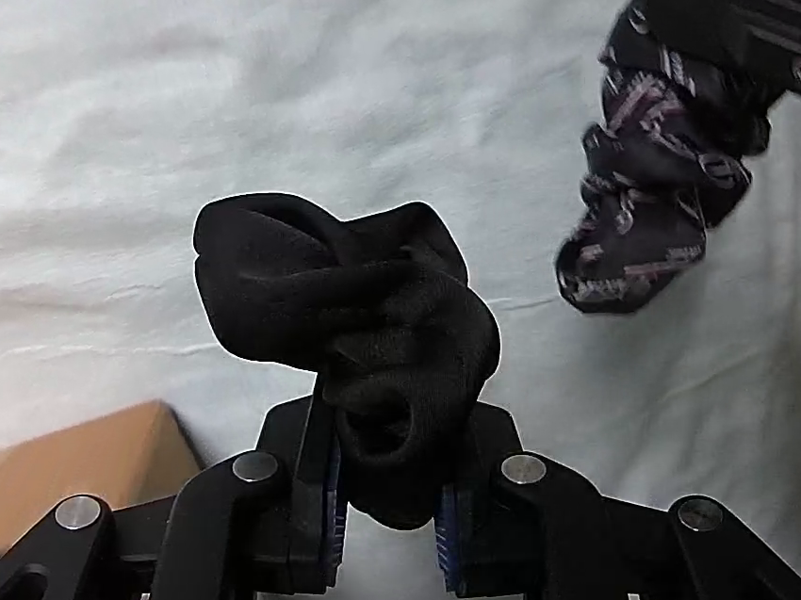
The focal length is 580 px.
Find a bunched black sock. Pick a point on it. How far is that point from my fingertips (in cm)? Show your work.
Where the fingertips would meet: at (387, 368), depth ≈ 13.1 cm
Bunched black sock: at (348, 303), depth ≈ 9.0 cm
Ahead = object depth − fingertip depth = 9.0 − 13.1 = -4.1 cm
Right of the fingertips ≈ -0.6 cm
Down from the fingertips ≈ -2.1 cm
Straight-line distance = √(ahead² + right² + down²) = √((-4.1)² + (-0.6)² + (-2.1)²) = 4.6 cm
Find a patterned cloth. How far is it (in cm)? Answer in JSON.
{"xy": [672, 87], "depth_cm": 9.9}
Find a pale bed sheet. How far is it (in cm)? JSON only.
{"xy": [106, 31], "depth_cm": 17.1}
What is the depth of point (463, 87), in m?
0.198
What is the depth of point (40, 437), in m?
0.163
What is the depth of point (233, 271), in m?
0.092
